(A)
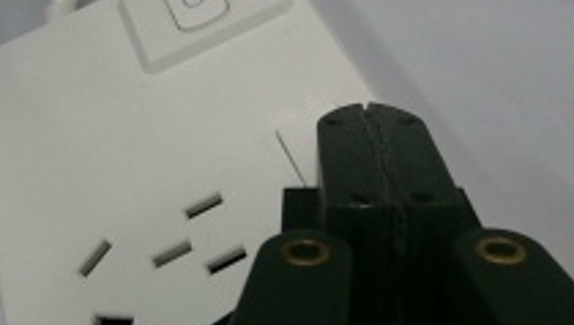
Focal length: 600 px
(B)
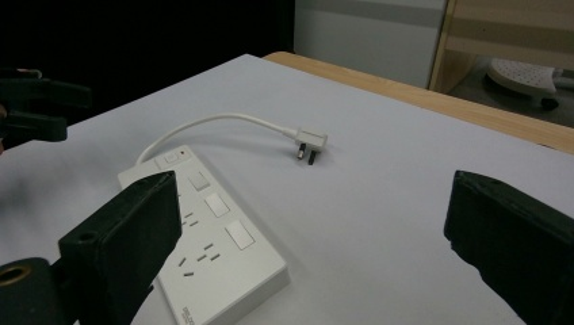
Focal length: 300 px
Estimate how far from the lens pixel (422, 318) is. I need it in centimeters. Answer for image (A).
7.6

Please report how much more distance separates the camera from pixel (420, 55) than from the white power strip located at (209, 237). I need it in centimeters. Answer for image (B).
111.2

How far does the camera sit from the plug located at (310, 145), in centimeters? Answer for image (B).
33.9

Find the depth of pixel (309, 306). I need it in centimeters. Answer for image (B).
22.2

